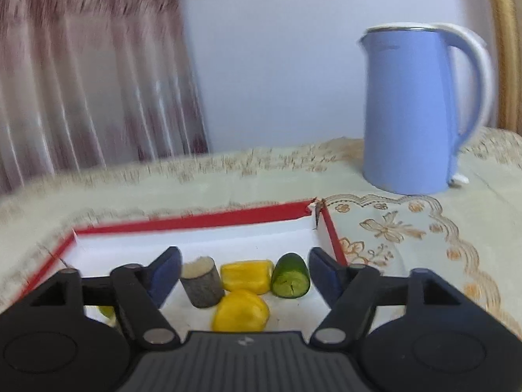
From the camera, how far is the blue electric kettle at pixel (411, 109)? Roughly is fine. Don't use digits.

Thirteen inches

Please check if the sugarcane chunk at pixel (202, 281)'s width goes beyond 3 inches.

Nope

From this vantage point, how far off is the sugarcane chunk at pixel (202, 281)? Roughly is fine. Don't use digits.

Nine inches

